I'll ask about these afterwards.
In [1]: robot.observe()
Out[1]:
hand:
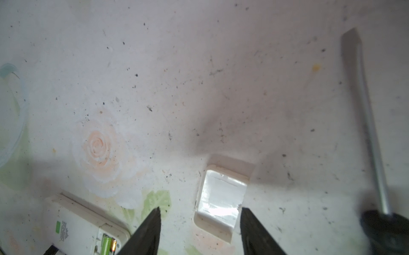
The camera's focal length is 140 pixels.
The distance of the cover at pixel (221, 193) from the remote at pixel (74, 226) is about 23.4 cm.
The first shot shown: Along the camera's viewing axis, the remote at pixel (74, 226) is 20.9 cm out.
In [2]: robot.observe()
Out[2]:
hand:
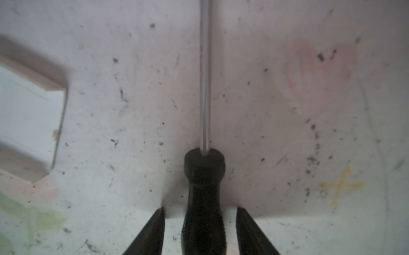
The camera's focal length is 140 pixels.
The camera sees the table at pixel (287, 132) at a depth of 7.6 cm.
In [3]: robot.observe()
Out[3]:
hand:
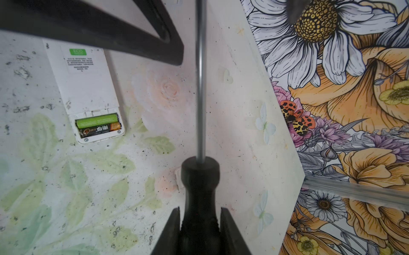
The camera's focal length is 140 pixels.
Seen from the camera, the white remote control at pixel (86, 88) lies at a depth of 17.2 cm.
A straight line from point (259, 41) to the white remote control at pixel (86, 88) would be 46.5 cm long.
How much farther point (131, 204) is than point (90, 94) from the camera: 3.7 cm.
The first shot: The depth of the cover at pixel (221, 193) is 12.0 cm.
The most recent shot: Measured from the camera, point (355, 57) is 33.2 cm away.
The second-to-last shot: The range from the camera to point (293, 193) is 8.8 cm.
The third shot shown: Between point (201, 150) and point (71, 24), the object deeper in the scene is point (201, 150).
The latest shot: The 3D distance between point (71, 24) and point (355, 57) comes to 51.0 cm.
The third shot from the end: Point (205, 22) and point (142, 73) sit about 6.6 cm from each other.
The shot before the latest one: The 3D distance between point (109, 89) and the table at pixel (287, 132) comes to 9.4 cm.
